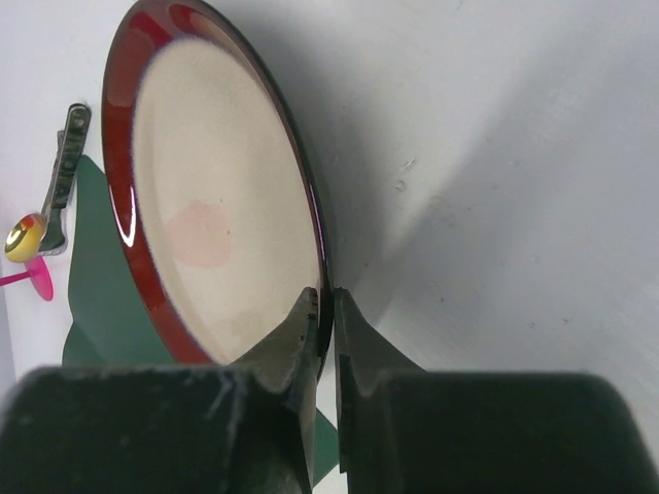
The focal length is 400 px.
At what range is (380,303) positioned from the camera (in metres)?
0.178

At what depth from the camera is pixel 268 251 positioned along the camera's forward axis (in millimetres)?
182

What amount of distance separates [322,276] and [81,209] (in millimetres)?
301

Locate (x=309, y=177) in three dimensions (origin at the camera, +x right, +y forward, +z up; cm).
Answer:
(-0.7, 12.8, 2.3)

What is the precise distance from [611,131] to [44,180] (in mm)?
441

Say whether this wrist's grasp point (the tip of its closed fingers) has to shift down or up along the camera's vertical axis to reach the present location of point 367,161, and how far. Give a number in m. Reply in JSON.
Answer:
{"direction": "up", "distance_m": 0.053}

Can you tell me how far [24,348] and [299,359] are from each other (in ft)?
2.468

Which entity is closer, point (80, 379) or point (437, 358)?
point (80, 379)

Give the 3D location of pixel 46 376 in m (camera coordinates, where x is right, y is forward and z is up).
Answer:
(-0.024, 0.034, -0.011)

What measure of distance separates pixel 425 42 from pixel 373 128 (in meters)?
0.035

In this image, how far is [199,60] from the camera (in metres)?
0.170

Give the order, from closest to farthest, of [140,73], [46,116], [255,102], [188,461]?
1. [188,461]
2. [255,102]
3. [140,73]
4. [46,116]

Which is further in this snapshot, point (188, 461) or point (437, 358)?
point (437, 358)

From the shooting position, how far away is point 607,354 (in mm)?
129

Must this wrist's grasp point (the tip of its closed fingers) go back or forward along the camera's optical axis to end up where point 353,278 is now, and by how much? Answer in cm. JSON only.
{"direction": "forward", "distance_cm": 3.4}

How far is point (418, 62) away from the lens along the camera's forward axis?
0.138m

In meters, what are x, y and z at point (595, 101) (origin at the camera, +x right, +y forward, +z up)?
(0.075, 0.112, 0.042)

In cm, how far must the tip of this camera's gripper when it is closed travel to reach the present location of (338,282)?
4.1

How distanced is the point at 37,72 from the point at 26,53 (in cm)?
2.0

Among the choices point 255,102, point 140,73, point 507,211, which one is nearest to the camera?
point 507,211

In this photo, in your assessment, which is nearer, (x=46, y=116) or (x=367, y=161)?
(x=367, y=161)

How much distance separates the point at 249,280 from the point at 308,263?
0.161ft

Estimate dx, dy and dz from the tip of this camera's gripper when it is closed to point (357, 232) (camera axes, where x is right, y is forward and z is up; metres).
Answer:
(0.013, 0.025, 0.025)

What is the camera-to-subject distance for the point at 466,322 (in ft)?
0.511

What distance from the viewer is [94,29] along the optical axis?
0.252m

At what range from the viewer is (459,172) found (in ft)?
0.462

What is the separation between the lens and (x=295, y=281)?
6.78 inches
